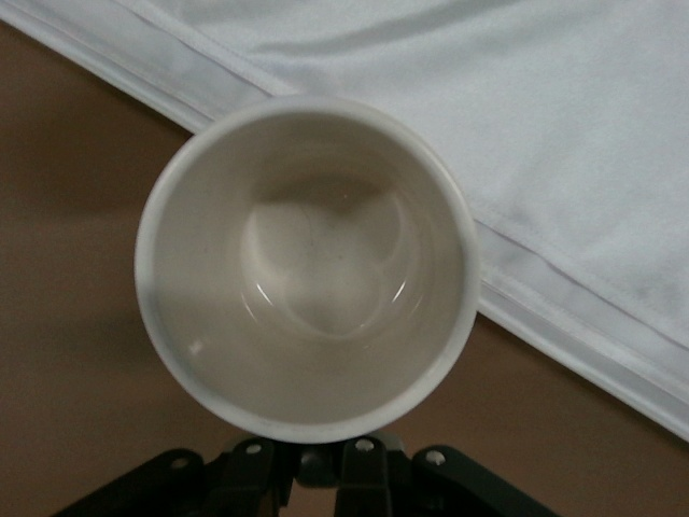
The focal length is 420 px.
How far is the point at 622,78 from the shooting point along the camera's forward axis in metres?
0.206

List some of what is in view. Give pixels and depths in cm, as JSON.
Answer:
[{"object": "white mug", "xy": [307, 270], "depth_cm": 19.3}]

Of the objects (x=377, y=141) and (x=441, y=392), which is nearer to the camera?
(x=377, y=141)

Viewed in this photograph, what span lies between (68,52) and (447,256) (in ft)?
0.772

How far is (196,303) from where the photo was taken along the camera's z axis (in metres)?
0.139

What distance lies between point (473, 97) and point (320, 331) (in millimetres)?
142

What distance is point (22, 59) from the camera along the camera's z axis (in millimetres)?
229

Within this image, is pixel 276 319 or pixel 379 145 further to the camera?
pixel 276 319

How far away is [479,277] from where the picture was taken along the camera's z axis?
0.113m

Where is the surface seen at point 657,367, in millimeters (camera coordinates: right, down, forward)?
(160, 56, 213)

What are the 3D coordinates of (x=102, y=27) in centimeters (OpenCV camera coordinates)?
(-13.2, -12.6, 22.3)

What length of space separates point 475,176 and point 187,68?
16.3cm

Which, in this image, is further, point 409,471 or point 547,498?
point 547,498

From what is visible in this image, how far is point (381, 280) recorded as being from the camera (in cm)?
19.2

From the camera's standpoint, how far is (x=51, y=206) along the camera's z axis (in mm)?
233

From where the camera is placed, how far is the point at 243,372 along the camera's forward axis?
5.44 inches

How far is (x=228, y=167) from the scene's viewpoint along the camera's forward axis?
5.33 inches

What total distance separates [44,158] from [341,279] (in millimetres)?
184
